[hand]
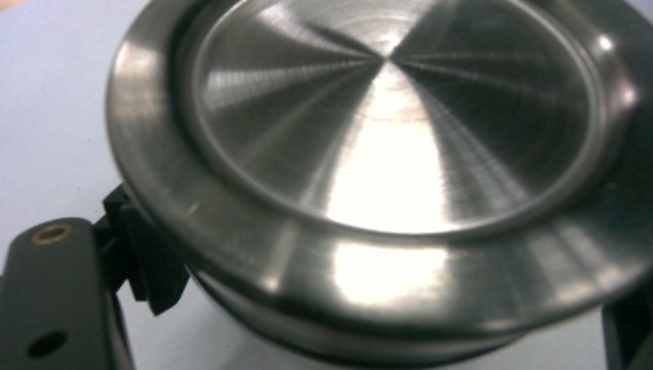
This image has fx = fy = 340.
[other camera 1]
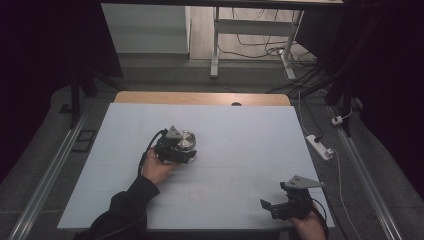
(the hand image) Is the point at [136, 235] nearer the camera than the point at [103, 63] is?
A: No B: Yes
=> B
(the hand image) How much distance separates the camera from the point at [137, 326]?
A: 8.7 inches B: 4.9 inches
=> B
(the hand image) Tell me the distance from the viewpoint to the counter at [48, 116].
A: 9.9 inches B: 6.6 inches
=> B
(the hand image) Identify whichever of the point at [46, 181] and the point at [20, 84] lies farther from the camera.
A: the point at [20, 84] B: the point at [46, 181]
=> A
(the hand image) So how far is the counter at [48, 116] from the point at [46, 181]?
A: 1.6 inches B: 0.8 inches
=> A
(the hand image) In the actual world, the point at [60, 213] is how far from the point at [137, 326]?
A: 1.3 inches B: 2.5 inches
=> B
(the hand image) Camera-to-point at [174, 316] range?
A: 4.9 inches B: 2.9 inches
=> A
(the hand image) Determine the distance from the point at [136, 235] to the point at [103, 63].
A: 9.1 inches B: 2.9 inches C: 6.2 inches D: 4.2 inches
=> C
